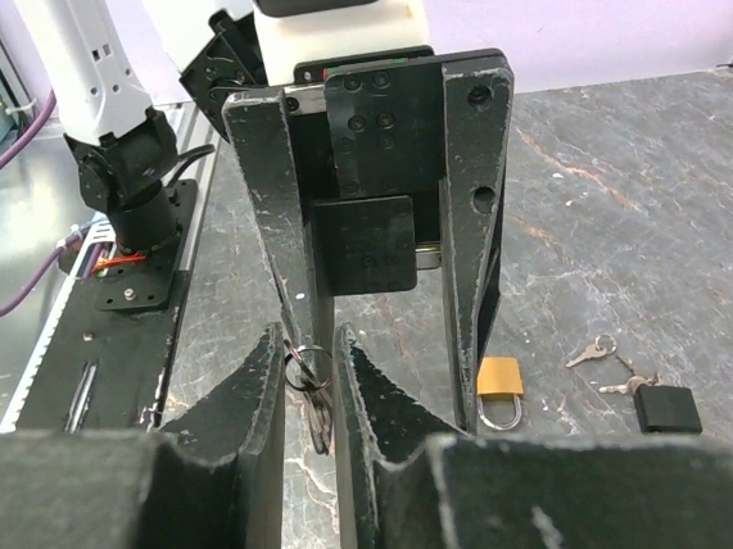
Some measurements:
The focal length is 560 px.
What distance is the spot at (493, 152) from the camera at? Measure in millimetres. I'd say 181 mm.
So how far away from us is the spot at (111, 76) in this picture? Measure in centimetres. The spot at (111, 76) sits about 41.8 cm away.
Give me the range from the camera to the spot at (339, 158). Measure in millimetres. It's roughly 193 mm from the lens.
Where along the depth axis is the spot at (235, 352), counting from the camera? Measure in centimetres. Roughly 46.1 cm from the viewpoint.
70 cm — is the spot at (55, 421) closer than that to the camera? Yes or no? yes
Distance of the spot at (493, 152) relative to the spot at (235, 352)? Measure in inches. About 13.2 in, straight-line.
